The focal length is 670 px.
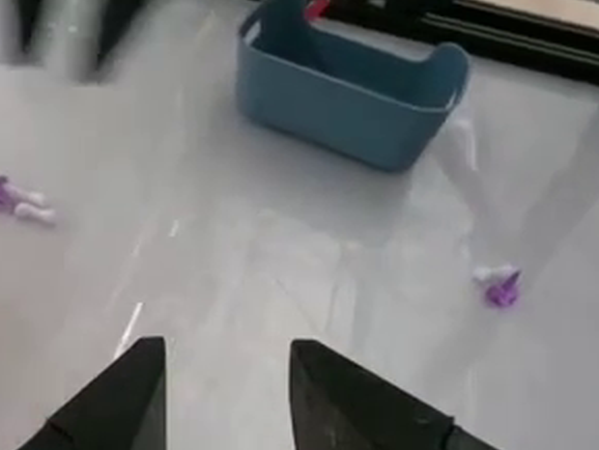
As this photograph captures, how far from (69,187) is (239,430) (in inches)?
7.33

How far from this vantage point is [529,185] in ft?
1.690

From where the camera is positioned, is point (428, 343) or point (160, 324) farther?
point (428, 343)

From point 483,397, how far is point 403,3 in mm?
382

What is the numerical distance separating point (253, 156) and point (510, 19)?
32.8 centimetres

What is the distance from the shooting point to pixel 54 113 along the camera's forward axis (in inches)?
17.58

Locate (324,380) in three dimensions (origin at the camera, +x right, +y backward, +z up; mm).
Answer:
(3, -91, -21)

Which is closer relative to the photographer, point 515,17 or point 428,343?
point 428,343

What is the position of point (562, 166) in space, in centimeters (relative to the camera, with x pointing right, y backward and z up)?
(19.0, -54.3, 4.2)

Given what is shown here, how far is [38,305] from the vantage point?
333mm

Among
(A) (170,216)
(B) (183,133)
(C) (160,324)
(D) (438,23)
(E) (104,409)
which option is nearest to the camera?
(E) (104,409)

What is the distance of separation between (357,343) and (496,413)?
0.251 ft

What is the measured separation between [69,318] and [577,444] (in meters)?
0.264

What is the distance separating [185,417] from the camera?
312 millimetres

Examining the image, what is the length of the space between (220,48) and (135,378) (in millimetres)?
495

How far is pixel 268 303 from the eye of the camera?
0.376m

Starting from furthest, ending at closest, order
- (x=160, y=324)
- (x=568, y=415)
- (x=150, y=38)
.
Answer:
(x=150, y=38)
(x=568, y=415)
(x=160, y=324)

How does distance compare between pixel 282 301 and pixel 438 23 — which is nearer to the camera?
pixel 282 301

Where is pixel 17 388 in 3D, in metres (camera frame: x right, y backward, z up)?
(-0.133, -0.297, -0.078)

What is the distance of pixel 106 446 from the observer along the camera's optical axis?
0.065 meters

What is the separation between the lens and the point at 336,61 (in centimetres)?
53.6

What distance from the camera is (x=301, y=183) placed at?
1.493 ft

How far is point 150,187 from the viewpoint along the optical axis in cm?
41.8
